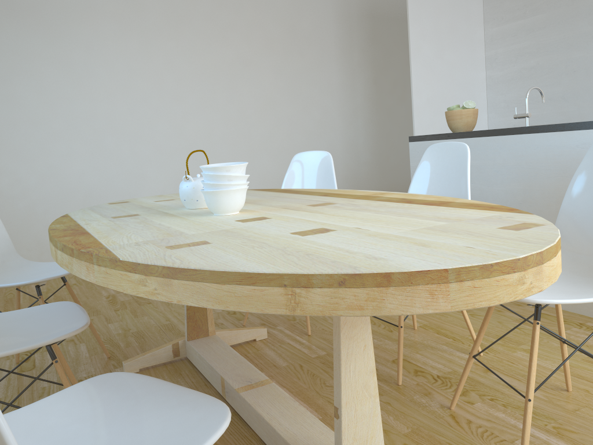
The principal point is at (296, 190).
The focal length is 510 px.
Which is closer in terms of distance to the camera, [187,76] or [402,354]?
[402,354]

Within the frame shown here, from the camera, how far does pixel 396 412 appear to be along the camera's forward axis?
1.75 metres

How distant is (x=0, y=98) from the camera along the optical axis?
428cm

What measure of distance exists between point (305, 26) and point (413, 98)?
1.68 metres

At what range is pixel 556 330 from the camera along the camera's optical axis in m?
2.36

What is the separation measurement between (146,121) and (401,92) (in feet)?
10.3

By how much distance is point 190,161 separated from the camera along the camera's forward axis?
16.7 ft

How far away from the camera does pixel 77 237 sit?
1.33 m

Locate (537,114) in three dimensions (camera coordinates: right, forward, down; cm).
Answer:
(219, 465, -69)

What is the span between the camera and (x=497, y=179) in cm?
291

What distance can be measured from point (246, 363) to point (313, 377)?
0.28 metres

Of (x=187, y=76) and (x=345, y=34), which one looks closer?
(x=187, y=76)

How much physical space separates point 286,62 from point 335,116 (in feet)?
2.74

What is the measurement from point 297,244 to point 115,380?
0.46m

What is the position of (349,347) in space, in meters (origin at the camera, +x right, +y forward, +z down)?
(0.12, 1.19, 0.37)

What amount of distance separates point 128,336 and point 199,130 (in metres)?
2.78

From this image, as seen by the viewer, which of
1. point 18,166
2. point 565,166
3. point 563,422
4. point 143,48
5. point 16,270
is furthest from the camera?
point 143,48

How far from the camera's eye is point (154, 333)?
2710 millimetres

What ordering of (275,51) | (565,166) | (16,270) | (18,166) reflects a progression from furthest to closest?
1. (275,51)
2. (18,166)
3. (565,166)
4. (16,270)

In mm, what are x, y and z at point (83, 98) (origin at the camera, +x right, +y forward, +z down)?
(-1909, 4586, -822)

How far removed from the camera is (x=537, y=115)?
183 inches

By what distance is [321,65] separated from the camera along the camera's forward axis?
5.76 m

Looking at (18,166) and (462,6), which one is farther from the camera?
(462,6)
